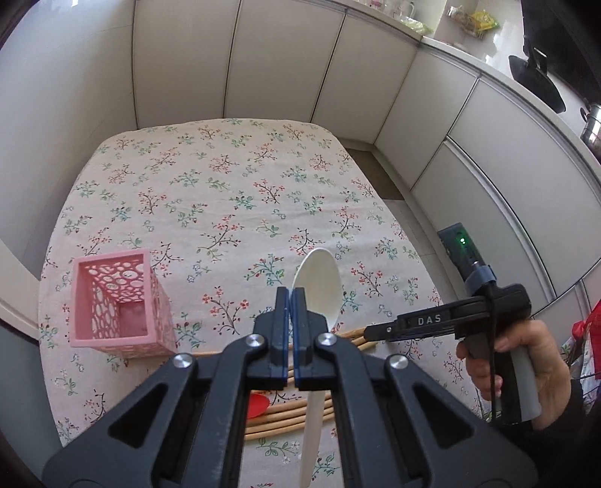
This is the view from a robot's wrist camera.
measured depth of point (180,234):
0.294 m.
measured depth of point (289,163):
0.443 m.
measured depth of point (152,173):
0.346 m.
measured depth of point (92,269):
0.144 m.
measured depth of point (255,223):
0.337 m.
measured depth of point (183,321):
0.224 m.
